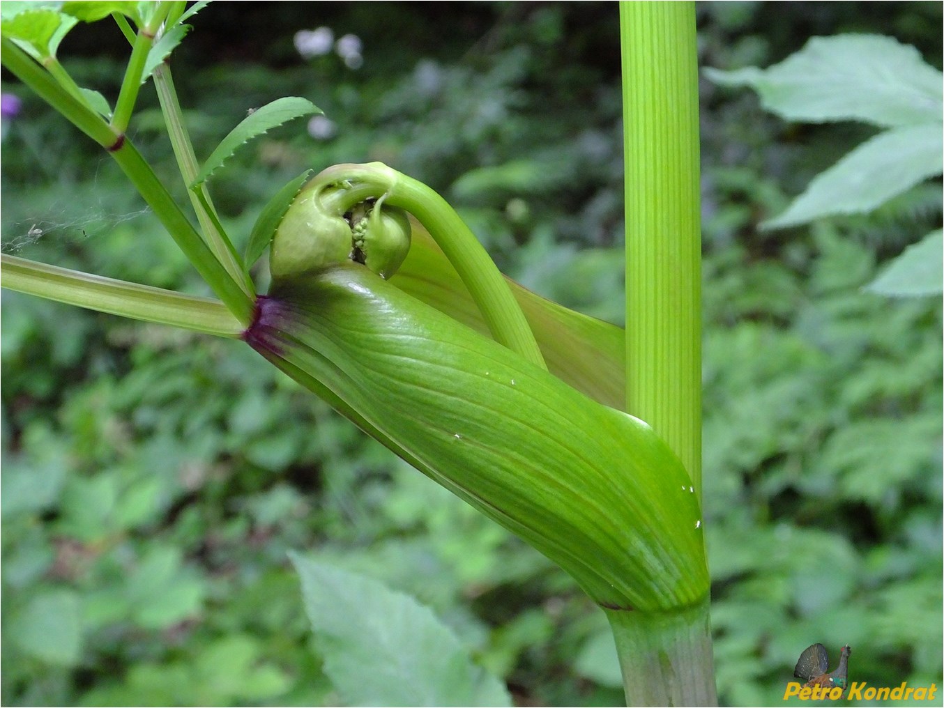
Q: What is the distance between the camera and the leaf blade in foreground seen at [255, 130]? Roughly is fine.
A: 262 millimeters.
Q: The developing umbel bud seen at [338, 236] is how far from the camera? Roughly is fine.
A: 279 millimeters.
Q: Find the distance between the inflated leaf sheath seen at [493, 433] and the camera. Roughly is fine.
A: 278 millimeters.
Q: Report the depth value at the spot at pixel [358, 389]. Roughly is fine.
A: 284 millimeters.
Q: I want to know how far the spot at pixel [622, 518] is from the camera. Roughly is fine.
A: 284 millimeters.
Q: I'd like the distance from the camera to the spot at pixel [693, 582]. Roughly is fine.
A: 292 millimeters.
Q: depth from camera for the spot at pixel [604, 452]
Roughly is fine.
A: 284 millimeters.
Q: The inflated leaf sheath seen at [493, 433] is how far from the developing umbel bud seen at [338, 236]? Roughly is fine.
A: 56 millimeters.
